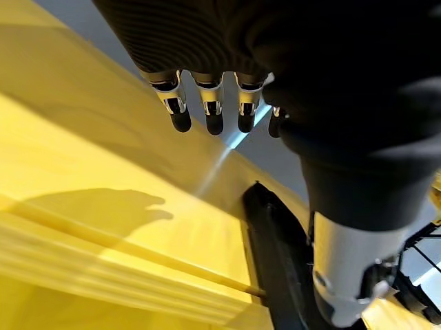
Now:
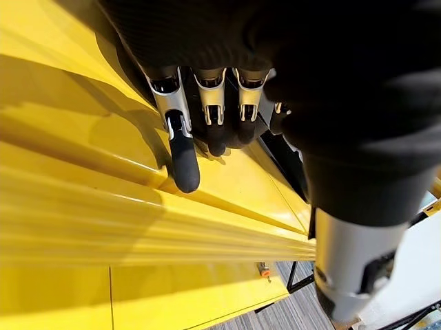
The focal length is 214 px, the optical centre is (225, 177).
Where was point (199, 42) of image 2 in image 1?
on the gripper
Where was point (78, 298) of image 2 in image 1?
out of view
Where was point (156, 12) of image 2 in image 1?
on the gripper
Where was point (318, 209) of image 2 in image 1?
on the gripper
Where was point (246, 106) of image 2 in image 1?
on the gripper
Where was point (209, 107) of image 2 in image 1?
on the gripper
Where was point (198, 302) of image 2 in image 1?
out of view
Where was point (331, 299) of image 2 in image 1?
on the gripper
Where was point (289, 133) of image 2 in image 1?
on the gripper
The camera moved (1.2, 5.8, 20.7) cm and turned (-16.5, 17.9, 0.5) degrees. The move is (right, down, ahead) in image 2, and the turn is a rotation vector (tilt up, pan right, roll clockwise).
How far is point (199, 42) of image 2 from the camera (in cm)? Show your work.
Match in image 1: it moves with the camera, so can't triangulate
Estimated depth ~ 7.0 cm
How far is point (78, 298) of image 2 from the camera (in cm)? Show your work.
Match in image 1: out of view, so can't triangulate
Estimated depth ~ 35.2 cm
